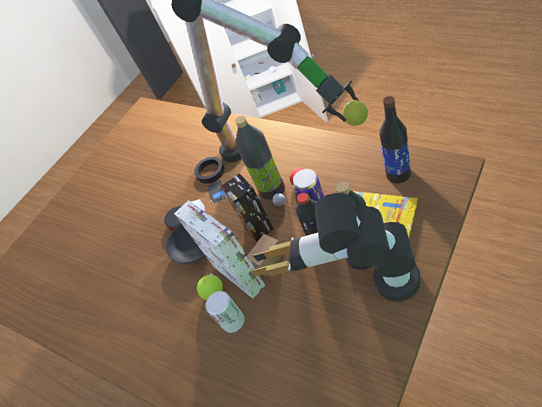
> Please estimate how far the bottle located at x=395, y=144 lies from the card located at x=216, y=192. (in feet) Round it. Spell it out.
Two feet.
> Is it the case that the spot at pixel x=197, y=19 lies farther from the camera than the card located at x=216, y=192?
No.
> Distance of the box located at x=220, y=248 from the lens? (in feet) Round it. Spell it out.
Four feet.
> Tell me how far into the scene the bottle located at x=395, y=144 sits, measured from the camera. (in feet) Round it. Spell it out.
Four feet.
> Looking at this photo, what's the depth of the spot at pixel x=340, y=291? (in feet) Round it. Spell it out.
Four feet.
> I'd like to know the distance between the spot at pixel x=360, y=132 and the box located at x=220, y=248. (in feet) Round it. Spell it out.
Six feet.
> Where along the depth axis is the spot at pixel x=45, y=266, counting from the camera? (in feet) Round it. Spell it out.
Six feet.
